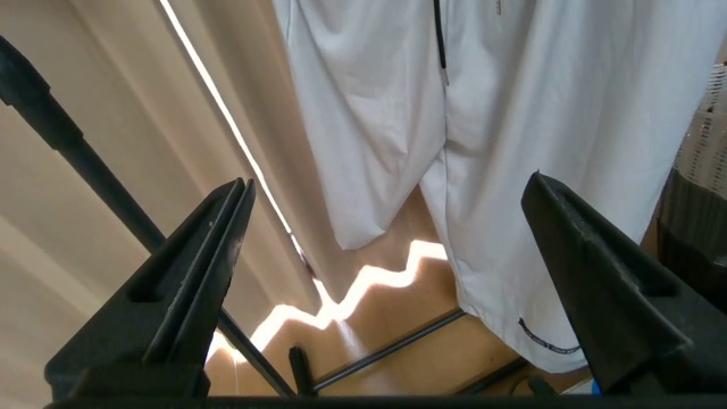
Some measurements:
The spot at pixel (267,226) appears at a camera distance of 694 millimeters.
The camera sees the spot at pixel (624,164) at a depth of 260 millimeters.
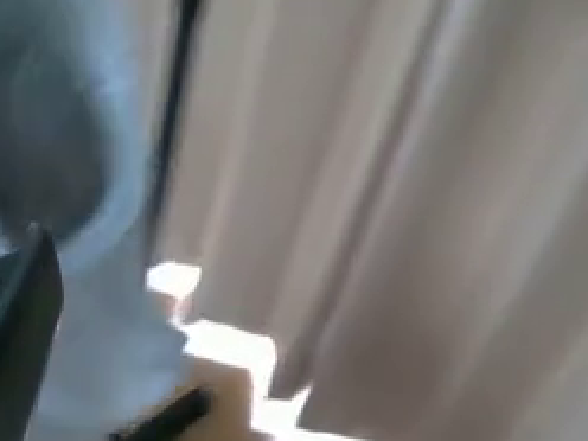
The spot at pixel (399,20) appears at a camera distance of 757 millimeters.
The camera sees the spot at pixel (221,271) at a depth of 1122 millimeters.
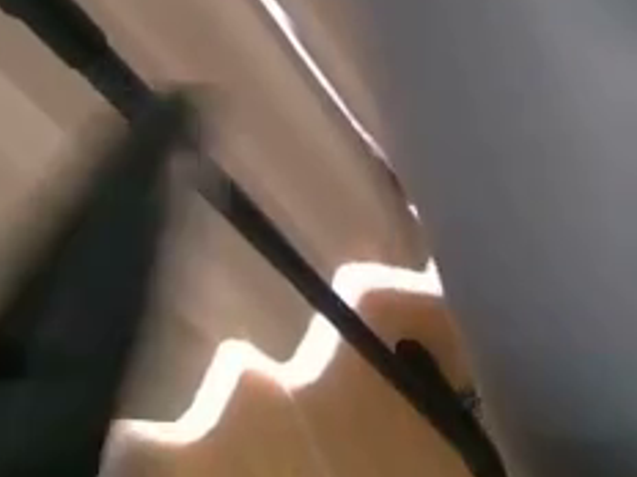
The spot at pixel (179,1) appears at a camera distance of 722 millimeters.
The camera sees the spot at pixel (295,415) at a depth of 1134 millimeters.
